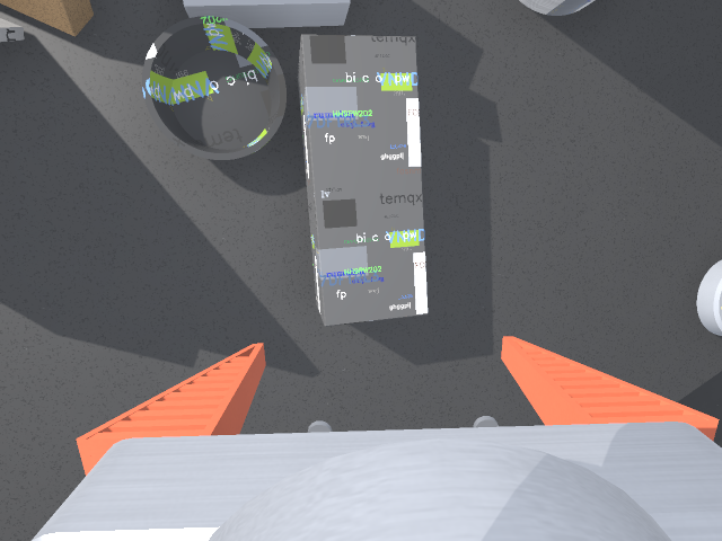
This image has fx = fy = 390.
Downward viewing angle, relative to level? 77°.
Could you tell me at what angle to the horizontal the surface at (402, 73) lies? 0°.
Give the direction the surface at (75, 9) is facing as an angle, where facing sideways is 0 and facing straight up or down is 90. 0°.
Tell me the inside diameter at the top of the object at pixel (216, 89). 0.089 meters.
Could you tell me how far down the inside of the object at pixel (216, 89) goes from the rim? 0.025 meters.
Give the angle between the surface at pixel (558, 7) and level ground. 88°.
